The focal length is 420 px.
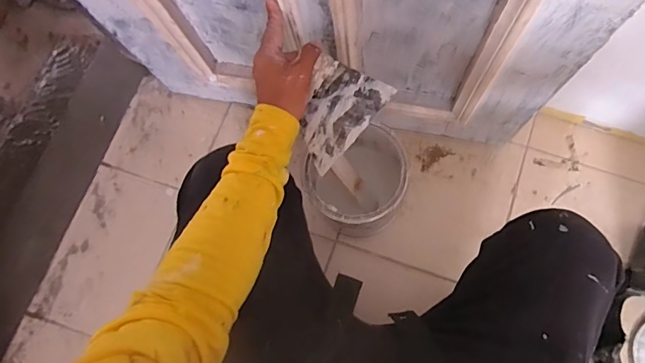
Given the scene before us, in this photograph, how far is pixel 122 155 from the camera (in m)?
0.944

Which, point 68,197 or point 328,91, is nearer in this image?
point 328,91

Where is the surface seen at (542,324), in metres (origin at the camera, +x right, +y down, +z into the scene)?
(0.232, 0.151, 0.421)

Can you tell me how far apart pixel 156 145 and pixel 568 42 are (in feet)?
2.608

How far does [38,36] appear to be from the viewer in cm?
139.1

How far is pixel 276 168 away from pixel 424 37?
27.2 cm

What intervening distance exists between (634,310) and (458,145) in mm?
465

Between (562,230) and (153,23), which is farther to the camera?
(153,23)

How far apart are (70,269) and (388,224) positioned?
626 millimetres

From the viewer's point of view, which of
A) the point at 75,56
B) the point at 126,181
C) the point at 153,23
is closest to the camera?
the point at 153,23

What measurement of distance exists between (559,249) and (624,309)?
0.480 metres

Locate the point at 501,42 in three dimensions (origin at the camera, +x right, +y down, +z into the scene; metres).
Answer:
(0.214, -0.166, 0.480)

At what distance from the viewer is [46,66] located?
1.276 metres

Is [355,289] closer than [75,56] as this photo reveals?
Yes

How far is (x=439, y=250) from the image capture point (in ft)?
2.740

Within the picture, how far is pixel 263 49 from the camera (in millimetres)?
509

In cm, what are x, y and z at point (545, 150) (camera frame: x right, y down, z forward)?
(46.9, -6.4, 83.8)

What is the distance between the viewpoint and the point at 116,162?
37.07 inches

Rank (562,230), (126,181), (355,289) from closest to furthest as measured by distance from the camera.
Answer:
(562,230)
(355,289)
(126,181)

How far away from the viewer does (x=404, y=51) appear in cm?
61.2

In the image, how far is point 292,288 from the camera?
1.714 ft

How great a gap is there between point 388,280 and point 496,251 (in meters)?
0.362

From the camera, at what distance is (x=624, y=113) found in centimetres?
75.1
